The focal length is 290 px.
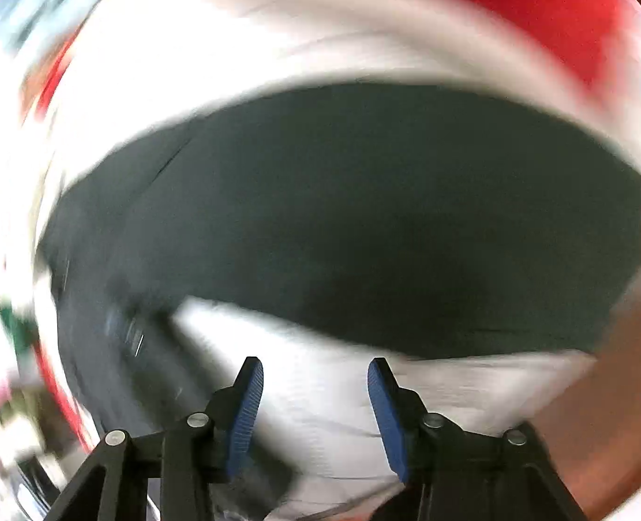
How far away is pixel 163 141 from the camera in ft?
0.82

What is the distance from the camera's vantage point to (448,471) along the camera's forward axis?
54mm

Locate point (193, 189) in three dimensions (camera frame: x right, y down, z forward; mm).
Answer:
(-111, -65, 234)

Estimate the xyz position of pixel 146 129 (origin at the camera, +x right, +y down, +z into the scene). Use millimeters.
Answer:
(-191, -154, 261)

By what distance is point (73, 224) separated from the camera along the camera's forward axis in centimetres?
34.6

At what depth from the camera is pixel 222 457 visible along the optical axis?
0.07m

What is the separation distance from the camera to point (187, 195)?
9.34 inches

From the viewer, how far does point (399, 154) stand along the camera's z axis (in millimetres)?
170

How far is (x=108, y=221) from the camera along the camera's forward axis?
299mm

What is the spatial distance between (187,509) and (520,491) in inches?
3.21

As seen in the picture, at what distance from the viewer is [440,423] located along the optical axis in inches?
2.90

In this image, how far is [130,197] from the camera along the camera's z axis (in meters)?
0.28

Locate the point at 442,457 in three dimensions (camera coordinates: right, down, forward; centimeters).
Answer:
(3.4, 5.1, 5.9)
